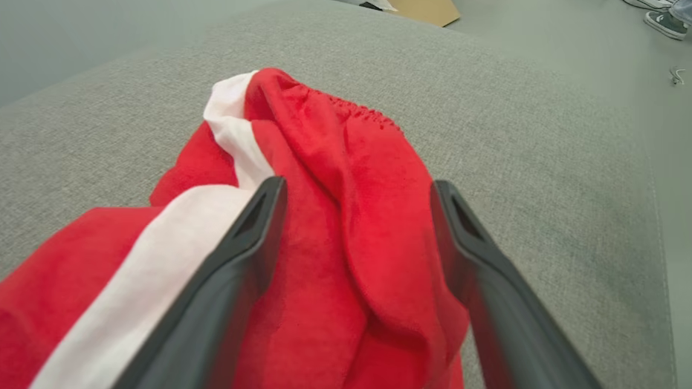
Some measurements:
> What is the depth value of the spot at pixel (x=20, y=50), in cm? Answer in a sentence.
Measured from the camera, the spot at pixel (x=20, y=50) is 47.5cm away.
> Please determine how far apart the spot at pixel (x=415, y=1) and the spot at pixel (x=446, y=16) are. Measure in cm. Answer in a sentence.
The actual distance between the spot at pixel (x=415, y=1) and the spot at pixel (x=446, y=16) is close to 20.1cm.
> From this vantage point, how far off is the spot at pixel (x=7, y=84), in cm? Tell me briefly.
The spot at pixel (x=7, y=84) is at a depth of 47.9cm.
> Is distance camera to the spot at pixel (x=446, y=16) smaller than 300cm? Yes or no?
Yes.
